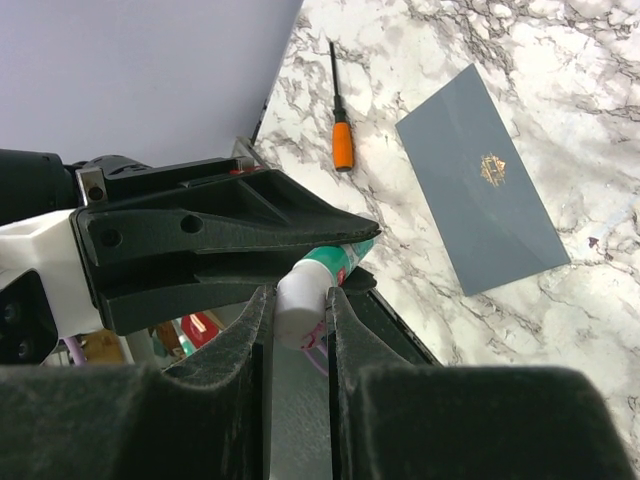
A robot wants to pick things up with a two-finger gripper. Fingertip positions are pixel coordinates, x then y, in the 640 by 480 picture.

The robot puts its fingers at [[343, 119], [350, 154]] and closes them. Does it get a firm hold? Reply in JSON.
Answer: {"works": false, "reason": "too_narrow"}

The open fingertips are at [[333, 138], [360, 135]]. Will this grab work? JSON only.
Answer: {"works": true}

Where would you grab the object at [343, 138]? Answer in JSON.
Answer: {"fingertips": [[331, 157], [366, 144]]}

